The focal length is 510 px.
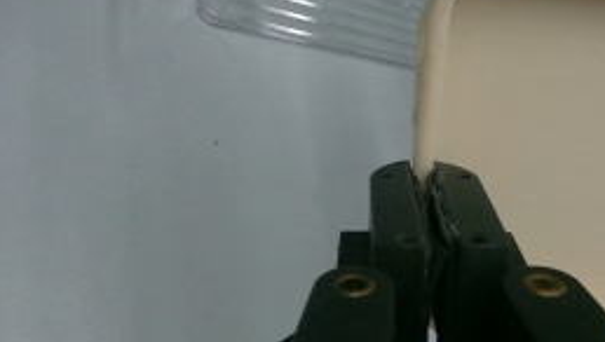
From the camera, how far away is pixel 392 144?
10.01 inches

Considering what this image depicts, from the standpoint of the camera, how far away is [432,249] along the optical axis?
7.9 cm

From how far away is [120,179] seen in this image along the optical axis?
0.633 ft

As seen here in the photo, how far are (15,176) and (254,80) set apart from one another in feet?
0.327

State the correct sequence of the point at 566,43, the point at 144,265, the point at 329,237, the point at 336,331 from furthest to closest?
the point at 329,237 → the point at 144,265 → the point at 566,43 → the point at 336,331

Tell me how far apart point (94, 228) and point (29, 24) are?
8.1 centimetres

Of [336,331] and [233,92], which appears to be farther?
[233,92]

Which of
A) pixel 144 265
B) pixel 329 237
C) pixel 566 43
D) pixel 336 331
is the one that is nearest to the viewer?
pixel 336 331

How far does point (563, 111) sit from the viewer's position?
0.336 feet

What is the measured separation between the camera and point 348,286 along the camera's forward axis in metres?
0.071

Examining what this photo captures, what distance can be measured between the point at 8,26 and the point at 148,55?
47 mm

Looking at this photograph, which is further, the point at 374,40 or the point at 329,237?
the point at 374,40

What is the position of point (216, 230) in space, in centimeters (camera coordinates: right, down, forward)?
(-3.1, 2.3, 19.9)

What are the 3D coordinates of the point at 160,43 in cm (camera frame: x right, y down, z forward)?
(-5.8, -5.3, 22.3)

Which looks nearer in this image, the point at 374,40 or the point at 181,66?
the point at 181,66

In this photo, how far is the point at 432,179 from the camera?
95 mm

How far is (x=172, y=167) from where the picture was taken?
0.202 metres

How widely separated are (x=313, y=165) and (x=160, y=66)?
0.245 feet

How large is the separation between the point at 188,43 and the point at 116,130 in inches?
2.08

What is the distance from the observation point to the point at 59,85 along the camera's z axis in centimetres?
19.8

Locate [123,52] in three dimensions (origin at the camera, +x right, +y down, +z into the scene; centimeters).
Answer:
(-7.0, -4.7, 21.4)

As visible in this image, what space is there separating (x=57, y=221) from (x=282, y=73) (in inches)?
4.48

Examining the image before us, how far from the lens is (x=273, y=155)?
0.731 feet
